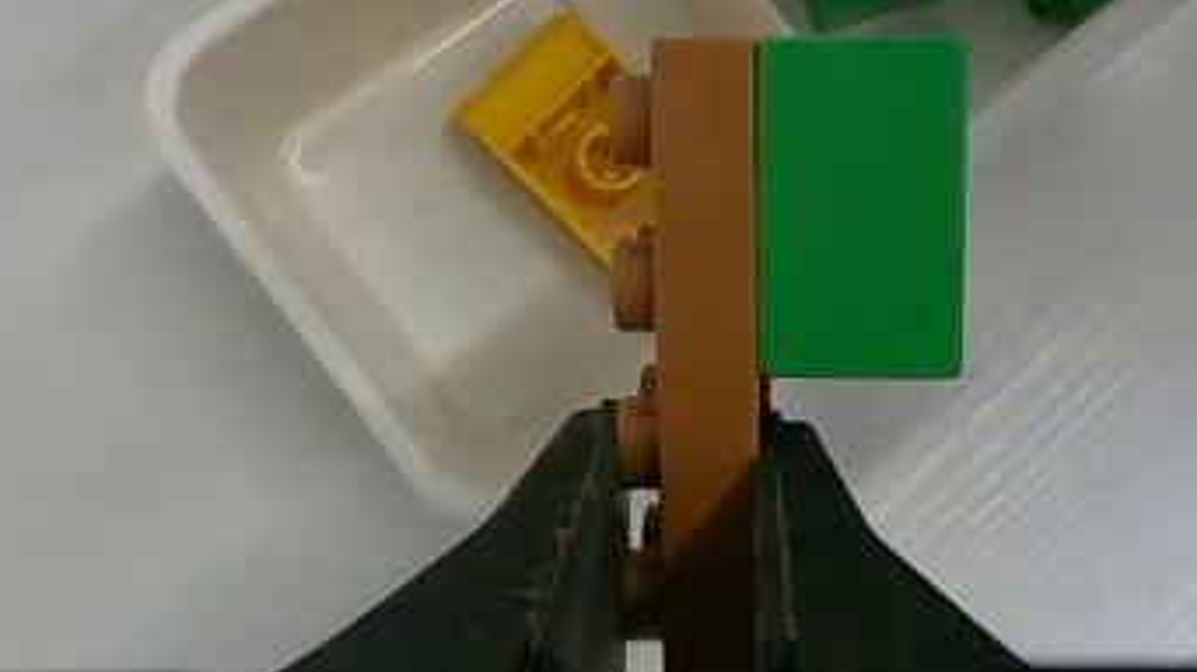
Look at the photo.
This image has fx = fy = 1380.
Prompt: The green block at (862, 117) stays where it is. Does the white tray at (449, 309) need to be moved left or right to reach it?
Response: right

Prompt: what's the camera-frame offset from the reddish-brown lego at (684, 285) to the white tray at (449, 309) (left/right, up/down, forward/back)? Give it in cm.
Response: 5.8 to the left / 0.6 down / 16.0 forward

Prompt: The white tray at (449, 309) stays put; to reach it, must the green block at (862, 117) move farther from the camera or closer to it?
Response: farther

Prompt: Is the green block at (862, 117) wider than a width of 4 cm? True or false?
Response: False

Prompt: On the screen, to get to the white tray at (449, 309), which vertical direction does the green block at (862, 117) need to take?
Response: down

